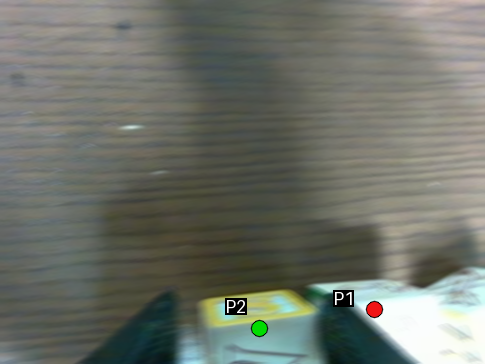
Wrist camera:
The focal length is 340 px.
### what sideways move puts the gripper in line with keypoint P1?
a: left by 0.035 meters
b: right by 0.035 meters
b

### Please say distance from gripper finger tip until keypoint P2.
0.015 meters

